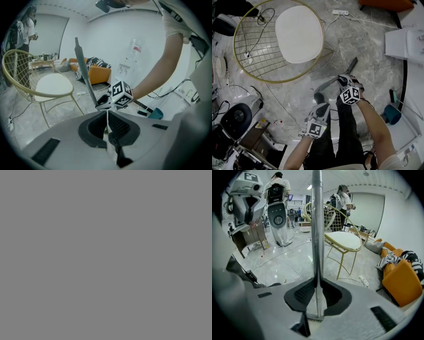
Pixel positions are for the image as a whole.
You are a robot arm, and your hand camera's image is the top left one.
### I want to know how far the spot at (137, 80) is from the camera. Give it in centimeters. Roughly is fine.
It's 107 centimeters away.

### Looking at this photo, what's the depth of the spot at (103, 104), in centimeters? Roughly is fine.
Depth: 24 centimeters.

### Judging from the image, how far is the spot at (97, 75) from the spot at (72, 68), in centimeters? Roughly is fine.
126 centimeters

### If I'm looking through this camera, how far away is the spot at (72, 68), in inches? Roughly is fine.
Estimated at 65 inches.

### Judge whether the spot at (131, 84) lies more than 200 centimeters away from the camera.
No

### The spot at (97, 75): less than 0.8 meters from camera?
No

